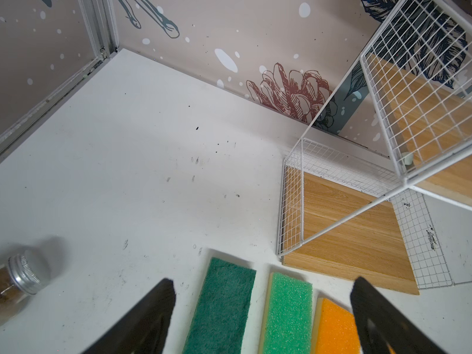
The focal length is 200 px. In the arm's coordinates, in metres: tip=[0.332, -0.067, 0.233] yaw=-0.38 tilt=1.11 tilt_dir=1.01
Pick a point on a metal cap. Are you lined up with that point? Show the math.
Metal cap: pixel (29, 272)
Where the gripper would land if lowered straight down: (203, 309)
Gap right in the image: about -0.175 m
Gap up in the image: about 0.027 m
Image right, in the arm's axes = (cos(yaw), sin(yaw)) = (cos(-0.38), sin(-0.38)) = (0.929, -0.371)
Image up, in the arm's axes = (-sin(yaw), cos(yaw)) = (0.371, 0.929)
Move = gap right * image right + gap up * image up = -0.175 * (0.929, -0.371) + 0.027 * (0.371, 0.929) = (-0.153, 0.090) m
Goal = tip + move = (0.332, -0.067) + (-0.153, 0.090) = (0.179, 0.023) m
Distance to move = sqrt((-0.153)^2 + 0.090^2) = 0.178 m
Lined up (within 0.02 m)? 0.178 >= 0.02, so no
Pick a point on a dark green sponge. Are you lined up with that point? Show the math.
Dark green sponge: pixel (222, 307)
Where the gripper would land if lowered straight down: (203, 309)
Gap right in the image: about 0.024 m
Gap up in the image: about 0.002 m
Image right, in the arm's axes = (cos(yaw), sin(yaw)) = (cos(-0.38), sin(-0.38)) = (0.929, -0.371)
Image up, in the arm's axes = (-sin(yaw), cos(yaw)) = (0.371, 0.929)
Move = gap right * image right + gap up * image up = 0.024 * (0.929, -0.371) + 0.002 * (0.371, 0.929) = (0.023, -0.007) m
Goal = tip + move = (0.332, -0.067) + (0.023, -0.007) = (0.355, -0.074) m
Distance to move = sqrt(0.023^2 + (-0.007)^2) = 0.024 m
Lined up (within 0.02 m)? 0.024 >= 0.02, so no
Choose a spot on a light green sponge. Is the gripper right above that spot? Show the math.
Light green sponge: pixel (287, 316)
Where the gripper would land if lowered straight down: (203, 309)
Gap right in the image: about 0.117 m
Gap up in the image: about -0.006 m
Image right, in the arm's axes = (cos(yaw), sin(yaw)) = (cos(-0.38), sin(-0.38)) = (0.929, -0.371)
Image up, in the arm's axes = (-sin(yaw), cos(yaw)) = (0.371, 0.929)
Move = gap right * image right + gap up * image up = 0.117 * (0.929, -0.371) + (-0.006) * (0.371, 0.929) = (0.106, -0.049) m
Goal = tip + move = (0.332, -0.067) + (0.106, -0.049) = (0.438, -0.116) m
Distance to move = sqrt(0.106^2 + (-0.049)^2) = 0.117 m
Lined up (within 0.02 m)? 0.117 >= 0.02, so no
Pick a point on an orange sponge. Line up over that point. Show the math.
Orange sponge: pixel (334, 329)
Where the gripper would land if lowered straight down: (203, 309)
Gap right in the image: about 0.195 m
Gap up in the image: about -0.022 m
Image right, in the arm's axes = (cos(yaw), sin(yaw)) = (cos(-0.38), sin(-0.38)) = (0.929, -0.371)
Image up, in the arm's axes = (-sin(yaw), cos(yaw)) = (0.371, 0.929)
Move = gap right * image right + gap up * image up = 0.195 * (0.929, -0.371) + (-0.022) * (0.371, 0.929) = (0.173, -0.093) m
Goal = tip + move = (0.332, -0.067) + (0.173, -0.093) = (0.505, -0.160) m
Distance to move = sqrt(0.173^2 + (-0.093)^2) = 0.196 m
Lined up already (within 0.02 m)? 0.196 >= 0.02, so no
